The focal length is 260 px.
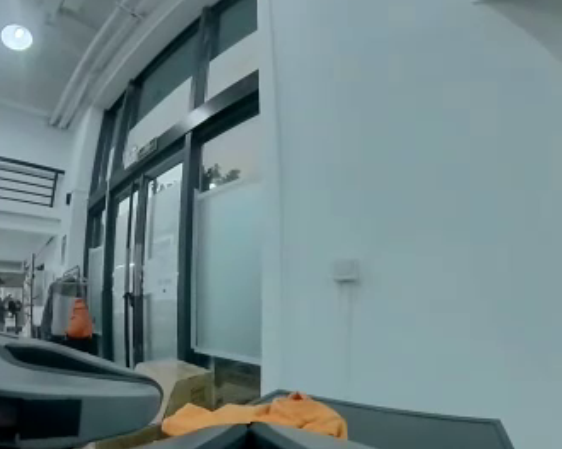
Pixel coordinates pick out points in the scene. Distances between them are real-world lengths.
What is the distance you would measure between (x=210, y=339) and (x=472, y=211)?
1.70m

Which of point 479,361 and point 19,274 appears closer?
point 479,361

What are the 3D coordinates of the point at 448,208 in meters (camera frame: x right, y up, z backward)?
(0.556, 0.077, -0.818)

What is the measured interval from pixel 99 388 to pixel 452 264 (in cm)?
93.5

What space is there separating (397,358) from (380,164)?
70.4 centimetres

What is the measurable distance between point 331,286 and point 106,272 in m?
3.00

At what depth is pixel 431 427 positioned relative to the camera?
0.39 m

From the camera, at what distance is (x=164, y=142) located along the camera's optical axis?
8.079ft

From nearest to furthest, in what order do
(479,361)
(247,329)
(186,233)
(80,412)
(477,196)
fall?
(80,412)
(479,361)
(477,196)
(247,329)
(186,233)

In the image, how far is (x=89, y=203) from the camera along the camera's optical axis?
3480 mm

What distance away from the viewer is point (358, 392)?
0.79 meters

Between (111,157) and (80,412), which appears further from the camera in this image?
(111,157)

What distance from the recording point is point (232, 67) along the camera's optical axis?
2.26 metres

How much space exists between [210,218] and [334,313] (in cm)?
133.7

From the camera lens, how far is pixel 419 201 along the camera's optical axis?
0.88 m

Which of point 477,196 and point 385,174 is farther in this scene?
point 385,174

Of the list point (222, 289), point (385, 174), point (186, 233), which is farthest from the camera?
point (186, 233)

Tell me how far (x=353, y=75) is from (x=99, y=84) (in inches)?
181.65

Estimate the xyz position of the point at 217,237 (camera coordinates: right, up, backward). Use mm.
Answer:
(-467, -84, -1870)

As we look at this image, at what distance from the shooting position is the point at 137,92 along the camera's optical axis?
3669mm

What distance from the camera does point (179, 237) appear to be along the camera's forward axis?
2.03 metres

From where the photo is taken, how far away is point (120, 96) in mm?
3972

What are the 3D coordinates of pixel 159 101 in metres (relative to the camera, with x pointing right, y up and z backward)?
(-1.442, 1.607, -3.009)
